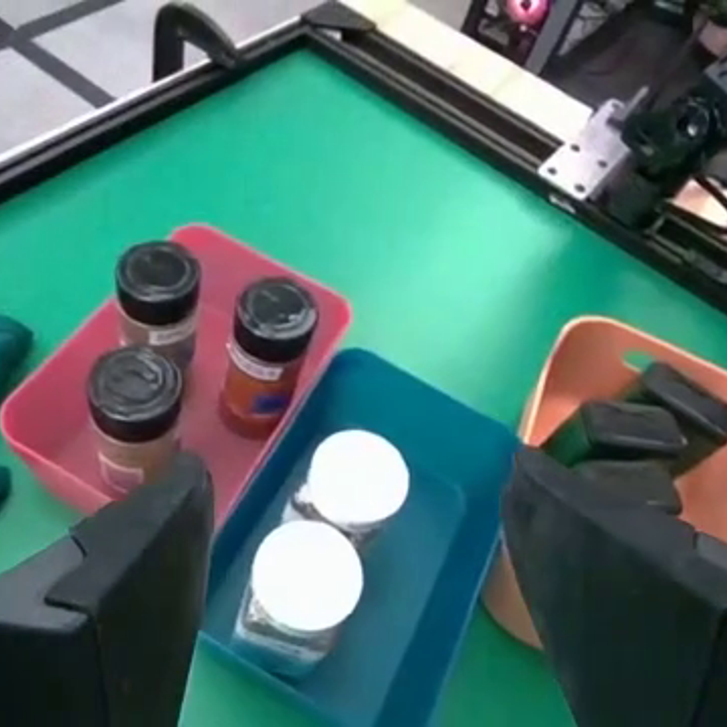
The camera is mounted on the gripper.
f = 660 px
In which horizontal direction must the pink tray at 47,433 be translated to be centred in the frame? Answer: right
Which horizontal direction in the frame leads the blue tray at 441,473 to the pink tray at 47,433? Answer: left
